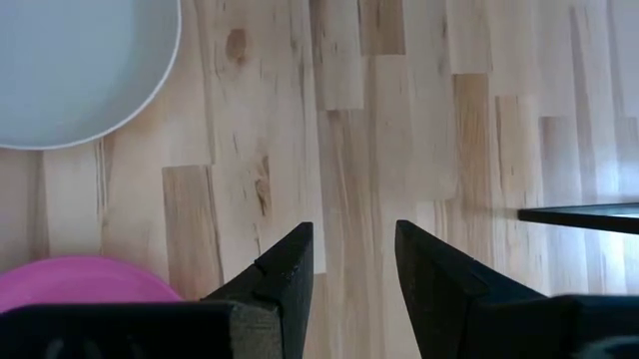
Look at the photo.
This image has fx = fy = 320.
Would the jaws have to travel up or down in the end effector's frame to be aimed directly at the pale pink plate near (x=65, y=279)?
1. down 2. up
1
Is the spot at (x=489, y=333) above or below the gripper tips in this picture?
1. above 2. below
2
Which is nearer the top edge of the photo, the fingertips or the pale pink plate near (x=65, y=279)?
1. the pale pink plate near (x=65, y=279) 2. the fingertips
2
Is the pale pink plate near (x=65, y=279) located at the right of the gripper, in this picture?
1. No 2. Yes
1
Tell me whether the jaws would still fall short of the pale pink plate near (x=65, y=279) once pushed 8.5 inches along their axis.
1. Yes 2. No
2
